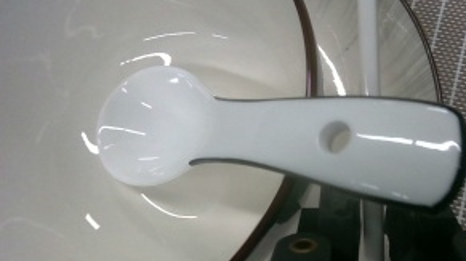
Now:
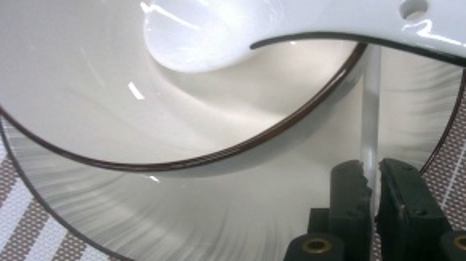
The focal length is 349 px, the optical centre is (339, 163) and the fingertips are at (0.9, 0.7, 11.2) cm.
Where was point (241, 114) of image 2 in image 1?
[211, 216]
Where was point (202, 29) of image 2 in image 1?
[152, 135]
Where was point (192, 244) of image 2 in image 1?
out of view
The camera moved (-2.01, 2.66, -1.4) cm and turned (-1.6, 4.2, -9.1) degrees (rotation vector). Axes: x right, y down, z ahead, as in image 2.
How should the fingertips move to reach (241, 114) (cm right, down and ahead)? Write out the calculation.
In image 1: (211, 216)
Lens distortion: small
With the camera's turn undone = (211, 216) rotated by (1.6, -4.2, 9.1) degrees = (175, 184)
Parallax in y = 184 − 114 = 70 px
Pixels from centre = 184 − 163 = 21 px
Depth = (focal length × move down − pixels from centre × move ahead) / parallax = (349 × 2.66 − 21 × (-1.4)) / 70 = (928.34 − (-29.4)) / 70 = 957.74 / 70 = 13.7 cm
Right of the camera = (x − centre x) × depth / focal length = (241 − 339) × 13.7 / 349 = -3.8 cm
Down from the camera = (y − centre y) × depth / focal length = (114 − 163) × 13.7 / 349 = -1.9 cm
From the fingertips = (right, down, depth) − fingertips = (-3.8, -1.9, 13.7) − (0.9, 0.7, 11.2) = (-4.7, -2.6, 2.5) cm
Between the fingers? no
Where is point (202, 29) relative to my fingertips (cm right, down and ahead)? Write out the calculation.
In image 1: (152, 135)
Lens distortion: small
With the camera's turn undone = (152, 135) rotated by (1.6, -4.2, 9.1) degrees = (125, 91)
Parallax in x = 125 − 202 = -77 px
Pixels from centre = 125 − 339 = -214 px
Depth = (focal length × move right − pixels from centre × move ahead) / parallax = (349 × (-2.01) − (-214) × (-1.4)) / (-77) = (-701.49 − 299.6) / (-77) = -1001.09 / (-77) = 13.0 cm
Right of the camera = (x − centre x) × depth / focal length = (202 − 339) × 13.0 / 349 = -5.1 cm
Down from the camera = (y − centre y) × depth / focal length = (29 − 163) × 13.0 / 349 = -5.0 cm
From the fingertips = (right, down, depth) − fingertips = (-5.1, -5.0, 13.0) − (0.9, 0.7, 11.2) = (-6.0, -5.7, 1.8) cm
Between the fingers? no
